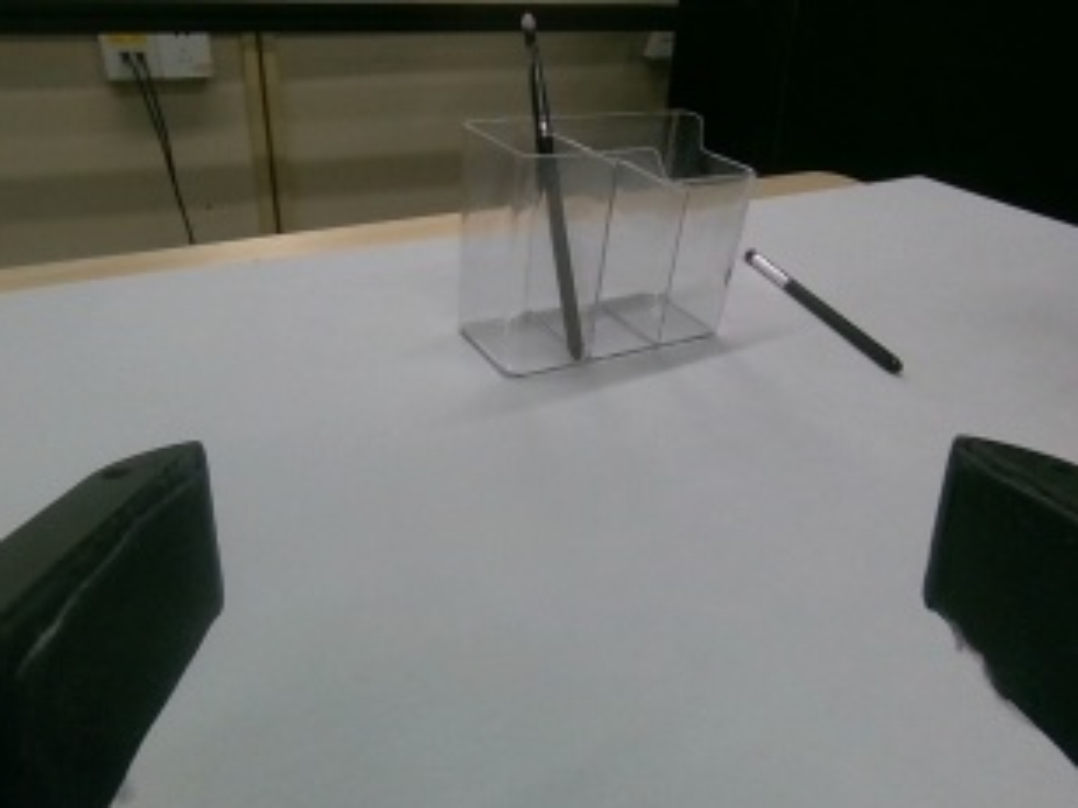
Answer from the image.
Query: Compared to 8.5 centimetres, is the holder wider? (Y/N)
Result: Y.
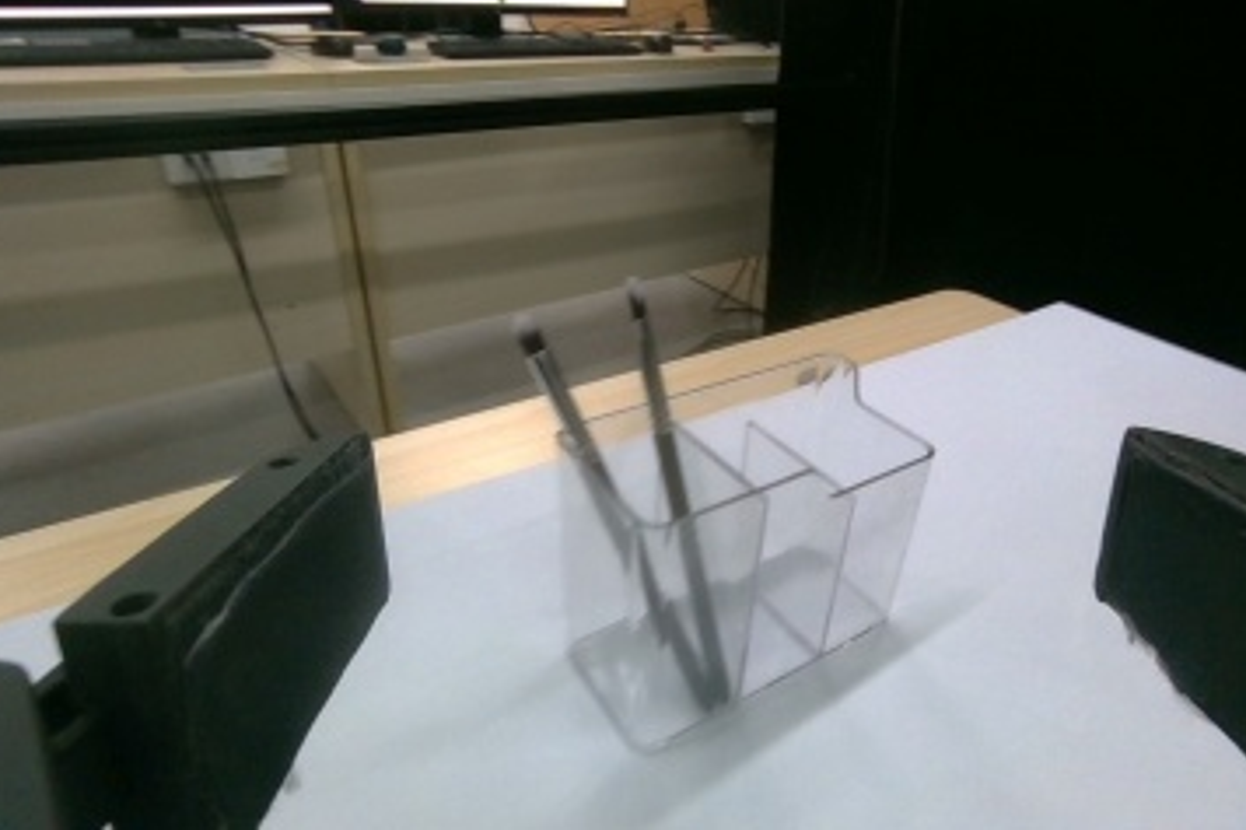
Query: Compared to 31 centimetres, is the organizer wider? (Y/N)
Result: N.
